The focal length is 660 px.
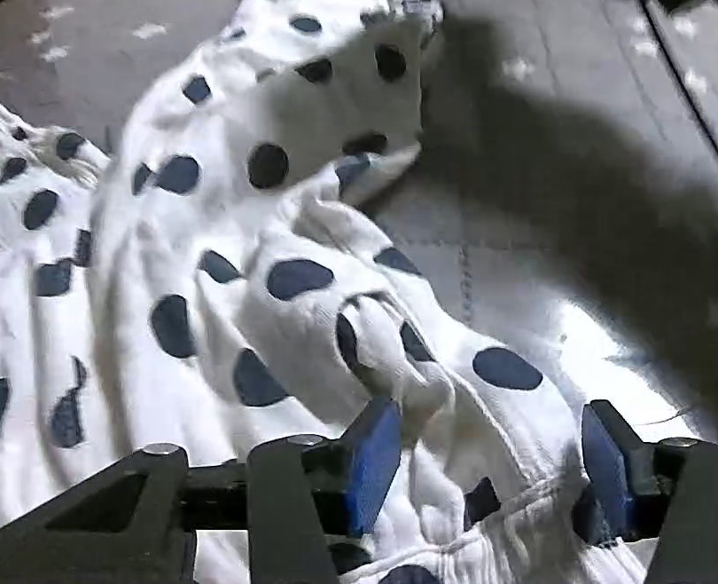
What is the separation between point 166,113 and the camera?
286 mm

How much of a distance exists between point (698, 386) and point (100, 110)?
12.68 inches

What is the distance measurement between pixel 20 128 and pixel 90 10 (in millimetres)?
177

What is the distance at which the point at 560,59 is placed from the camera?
35.1 centimetres

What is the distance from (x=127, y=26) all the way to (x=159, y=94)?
169 mm

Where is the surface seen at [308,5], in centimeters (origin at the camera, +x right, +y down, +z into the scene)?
(-3.8, -17.9, 39.3)

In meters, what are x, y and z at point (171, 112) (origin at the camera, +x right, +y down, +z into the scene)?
(-0.088, -0.079, 0.287)

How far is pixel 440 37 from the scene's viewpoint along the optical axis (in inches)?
14.66

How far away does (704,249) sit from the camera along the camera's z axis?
0.774ft

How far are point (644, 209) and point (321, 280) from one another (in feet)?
0.459

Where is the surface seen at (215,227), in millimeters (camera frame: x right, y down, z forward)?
(-53, -23, 240)

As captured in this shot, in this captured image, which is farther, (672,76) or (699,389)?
(672,76)

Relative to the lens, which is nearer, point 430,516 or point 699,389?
point 430,516

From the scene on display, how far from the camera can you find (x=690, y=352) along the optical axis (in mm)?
202

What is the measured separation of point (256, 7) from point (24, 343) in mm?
273

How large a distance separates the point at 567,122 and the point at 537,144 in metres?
0.027

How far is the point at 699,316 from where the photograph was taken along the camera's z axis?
21.2 cm

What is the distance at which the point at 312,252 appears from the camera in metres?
0.229

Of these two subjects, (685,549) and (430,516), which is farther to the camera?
(430,516)

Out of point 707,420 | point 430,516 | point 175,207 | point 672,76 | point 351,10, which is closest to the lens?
point 430,516

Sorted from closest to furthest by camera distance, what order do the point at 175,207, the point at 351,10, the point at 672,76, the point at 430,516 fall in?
the point at 430,516
the point at 175,207
the point at 672,76
the point at 351,10

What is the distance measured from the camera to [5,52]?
0.417 m

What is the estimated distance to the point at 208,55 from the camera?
33.4cm
